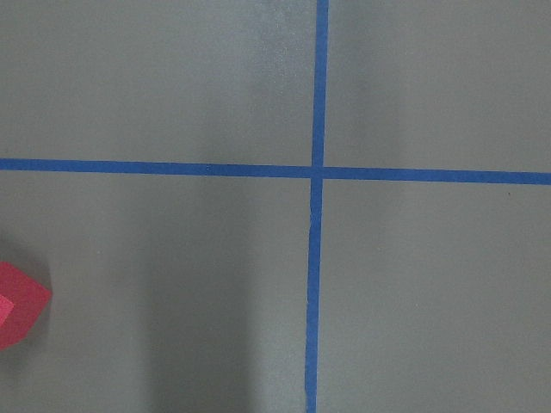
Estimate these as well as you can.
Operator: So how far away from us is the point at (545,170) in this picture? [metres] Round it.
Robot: 0.33 metres.
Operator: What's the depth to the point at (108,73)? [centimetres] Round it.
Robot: 34 centimetres.
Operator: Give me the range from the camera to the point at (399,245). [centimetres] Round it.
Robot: 33 centimetres.
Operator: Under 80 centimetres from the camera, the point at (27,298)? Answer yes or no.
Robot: Yes.
